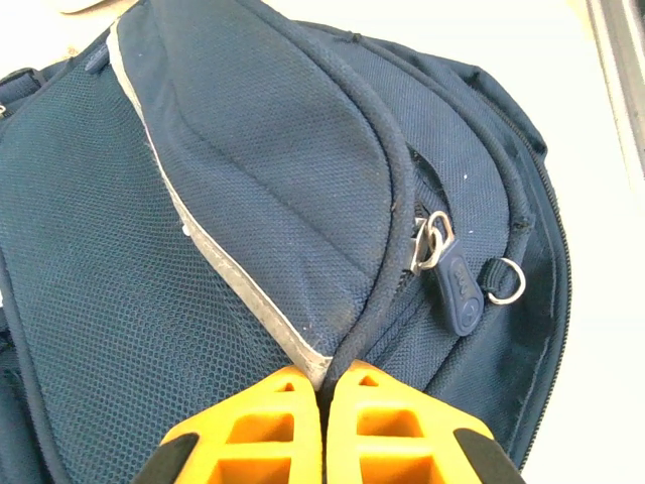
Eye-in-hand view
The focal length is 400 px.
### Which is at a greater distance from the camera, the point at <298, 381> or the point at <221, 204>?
The point at <221, 204>, it's more distant.

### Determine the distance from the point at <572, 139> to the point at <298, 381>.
They're about 27.6 centimetres apart.

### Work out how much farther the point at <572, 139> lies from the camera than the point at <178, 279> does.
Roughly 14.4 centimetres.

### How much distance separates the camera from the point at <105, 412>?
About 11.4 centimetres from the camera.

